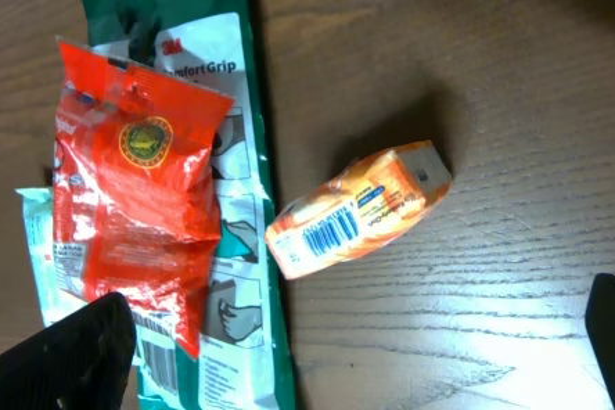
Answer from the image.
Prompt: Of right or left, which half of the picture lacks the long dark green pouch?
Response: right

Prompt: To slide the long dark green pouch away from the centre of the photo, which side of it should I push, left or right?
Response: right

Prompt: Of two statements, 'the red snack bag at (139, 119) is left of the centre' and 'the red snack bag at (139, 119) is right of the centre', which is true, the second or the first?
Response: the first

